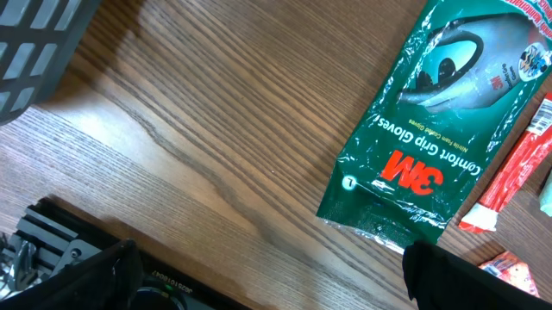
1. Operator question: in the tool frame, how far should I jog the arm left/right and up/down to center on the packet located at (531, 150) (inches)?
right: 9.8 inches, down: 1.6 inches
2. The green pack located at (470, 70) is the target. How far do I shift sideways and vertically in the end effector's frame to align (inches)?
right: 6.5 inches, up: 1.3 inches
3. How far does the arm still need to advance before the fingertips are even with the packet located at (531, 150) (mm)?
approx. 175 millimetres
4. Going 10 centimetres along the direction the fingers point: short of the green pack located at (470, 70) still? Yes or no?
yes
